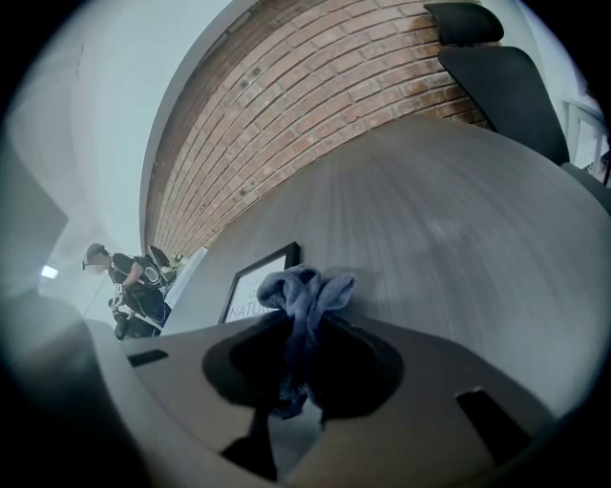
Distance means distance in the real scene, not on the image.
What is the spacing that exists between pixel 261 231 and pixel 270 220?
0.040 m

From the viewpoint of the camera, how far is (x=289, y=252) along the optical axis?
212 millimetres

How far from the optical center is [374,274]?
0.125 m

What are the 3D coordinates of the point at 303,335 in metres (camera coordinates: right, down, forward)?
(0.000, 0.069, 0.094)

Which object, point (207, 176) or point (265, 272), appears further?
point (207, 176)

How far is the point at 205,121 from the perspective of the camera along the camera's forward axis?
1.587ft

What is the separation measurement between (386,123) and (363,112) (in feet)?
0.315

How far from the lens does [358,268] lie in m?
0.140

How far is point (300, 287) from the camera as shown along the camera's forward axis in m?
0.102

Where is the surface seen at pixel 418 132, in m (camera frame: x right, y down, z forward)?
(0.277, -0.263, 0.240)

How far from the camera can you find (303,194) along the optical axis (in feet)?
1.251

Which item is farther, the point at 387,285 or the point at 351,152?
the point at 351,152

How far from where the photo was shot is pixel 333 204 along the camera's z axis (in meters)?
0.251

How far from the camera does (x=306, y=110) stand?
0.435 meters

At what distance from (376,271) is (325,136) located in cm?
58.0

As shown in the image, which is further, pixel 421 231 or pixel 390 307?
pixel 421 231

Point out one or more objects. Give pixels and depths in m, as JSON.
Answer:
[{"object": "bunched blue cloth", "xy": [304, 287], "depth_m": 0.104}]

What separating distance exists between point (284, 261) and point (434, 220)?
0.626 ft
